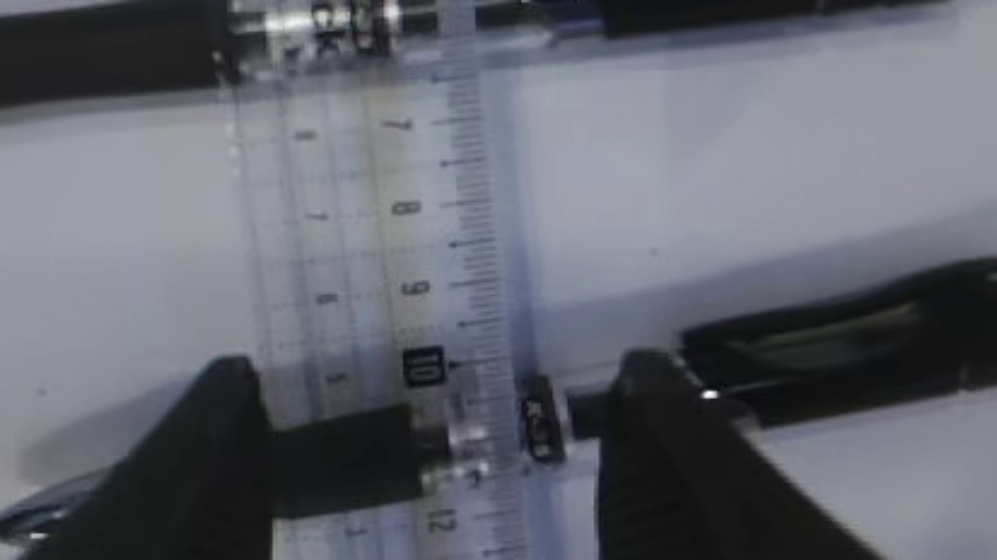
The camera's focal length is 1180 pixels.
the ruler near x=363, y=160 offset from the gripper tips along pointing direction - 3 centimetres
